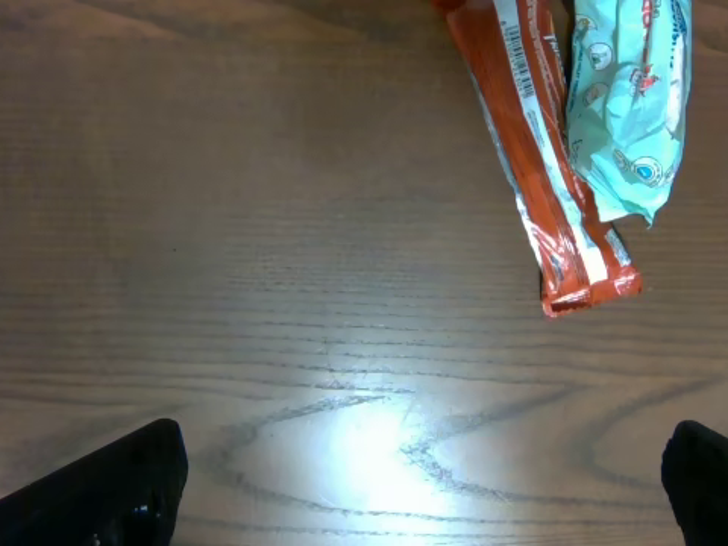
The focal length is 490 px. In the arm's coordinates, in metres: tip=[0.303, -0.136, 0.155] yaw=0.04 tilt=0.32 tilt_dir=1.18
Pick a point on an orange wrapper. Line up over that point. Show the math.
Orange wrapper: pixel (501, 29)
Spot straight below the gripper: (377, 285)
Offset right in the picture ≈ 0.052 m
Offset up in the picture ≈ 0.118 m
Picture right, in the arm's axes = (cos(yaw), sin(yaw)) = (cos(0.04), sin(0.04)) = (0.999, 0.040)
Picture up, in the arm's axes = (-sin(yaw), cos(yaw)) = (-0.040, 0.999)
Move = offset right × picture right + offset up × picture up = 0.052 × (0.999, 0.040) + 0.118 × (-0.040, 0.999) = (0.047, 0.120) m
Goal = tip + move = (0.303, -0.136) + (0.047, 0.120) = (0.350, -0.016) m
Length of the move = √(0.047² + 0.120²) = 0.129 m
Already lined up (within 0.02 m)? 0.129 ≥ 0.02, so no
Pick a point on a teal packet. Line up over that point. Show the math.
Teal packet: pixel (633, 32)
Spot straight below the gripper: (377, 285)
Offset right in the picture ≈ 0.105 m
Offset up in the picture ≈ 0.116 m
Picture right, in the arm's axes = (cos(yaw), sin(yaw)) = (cos(0.04), sin(0.04)) = (0.999, 0.040)
Picture up, in the arm's axes = (-sin(yaw), cos(yaw)) = (-0.040, 0.999)
Move = offset right × picture right + offset up × picture up = 0.105 × (0.999, 0.040) + 0.116 × (-0.040, 0.999) = (0.100, 0.120) m
Goal = tip + move = (0.303, -0.136) + (0.100, 0.120) = (0.403, -0.016) m
Length of the move = √(0.100² + 0.120²) = 0.156 m
Already lined up (within 0.02 m)? 0.156 ≥ 0.02, so no
